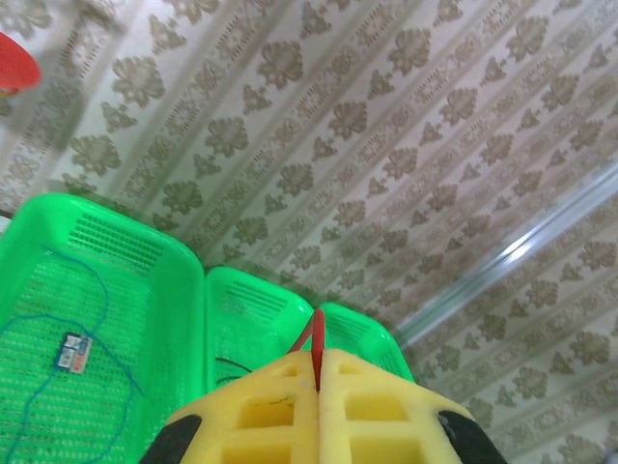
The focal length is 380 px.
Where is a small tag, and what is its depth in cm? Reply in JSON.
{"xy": [75, 345], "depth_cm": 49.6}
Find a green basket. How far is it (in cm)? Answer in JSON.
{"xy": [63, 241], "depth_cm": 56.8}
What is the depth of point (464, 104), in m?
0.64
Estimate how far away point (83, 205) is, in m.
0.55
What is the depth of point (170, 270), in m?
0.64
